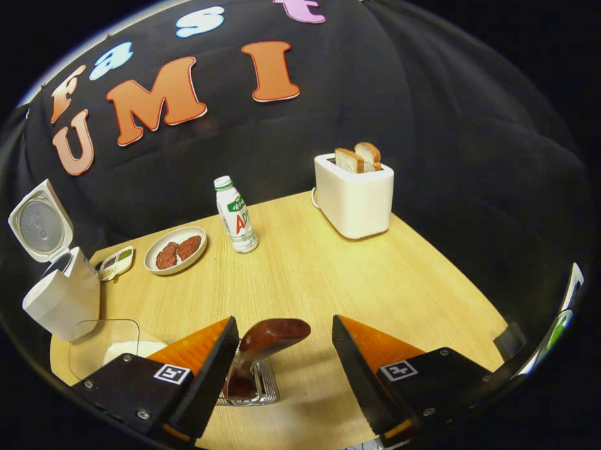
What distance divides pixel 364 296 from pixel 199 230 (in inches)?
19.18

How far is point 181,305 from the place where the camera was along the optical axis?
34.7 cm

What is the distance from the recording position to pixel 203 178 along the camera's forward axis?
65.6 cm

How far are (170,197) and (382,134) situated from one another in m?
0.86

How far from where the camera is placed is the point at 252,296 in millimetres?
361

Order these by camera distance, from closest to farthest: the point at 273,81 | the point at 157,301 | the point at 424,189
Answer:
the point at 157,301 < the point at 273,81 < the point at 424,189

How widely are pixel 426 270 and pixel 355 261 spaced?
0.15 metres

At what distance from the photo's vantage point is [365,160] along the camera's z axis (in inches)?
16.03

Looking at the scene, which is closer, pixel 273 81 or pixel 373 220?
pixel 373 220

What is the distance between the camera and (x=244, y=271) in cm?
42.7

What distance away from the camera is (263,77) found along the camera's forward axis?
51.0 centimetres

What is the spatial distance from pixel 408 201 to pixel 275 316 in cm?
79.6

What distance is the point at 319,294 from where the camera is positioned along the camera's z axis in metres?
0.35

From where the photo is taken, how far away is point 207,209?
724 mm

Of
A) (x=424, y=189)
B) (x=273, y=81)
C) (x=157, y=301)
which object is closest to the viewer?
(x=157, y=301)

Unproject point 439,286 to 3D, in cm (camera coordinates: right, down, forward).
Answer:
(25.9, 12.4, 30.4)

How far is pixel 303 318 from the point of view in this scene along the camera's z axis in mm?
306

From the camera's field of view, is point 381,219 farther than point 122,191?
No

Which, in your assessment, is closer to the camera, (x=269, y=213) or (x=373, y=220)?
(x=373, y=220)

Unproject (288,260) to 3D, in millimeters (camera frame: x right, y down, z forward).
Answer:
(-24, 87, 441)

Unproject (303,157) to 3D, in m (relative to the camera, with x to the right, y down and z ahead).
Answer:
(0.015, -0.275, 0.705)

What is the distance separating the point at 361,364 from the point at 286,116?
72.7cm

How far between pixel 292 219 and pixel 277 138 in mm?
326
